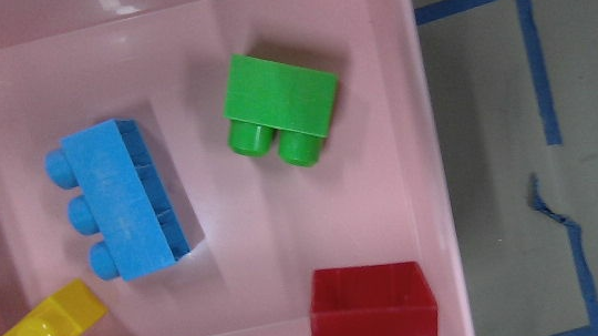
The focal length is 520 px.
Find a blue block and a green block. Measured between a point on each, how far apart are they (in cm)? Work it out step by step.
Blue block: pixel (123, 204), depth ≈ 31.3 cm
Green block: pixel (272, 94), depth ≈ 30.3 cm
Gap in the image plane ≈ 11.2 cm
Depth gap = 31.3 − 30.3 = 1.0 cm
Straight-line distance = √(gap in the image plane² + depth gap²) = √(11.2² + 1.0²) = 11.2 cm
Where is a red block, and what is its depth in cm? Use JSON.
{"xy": [373, 313], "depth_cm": 12.4}
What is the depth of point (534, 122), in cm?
33.8
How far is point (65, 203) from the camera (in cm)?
35.1
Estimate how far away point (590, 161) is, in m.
0.342
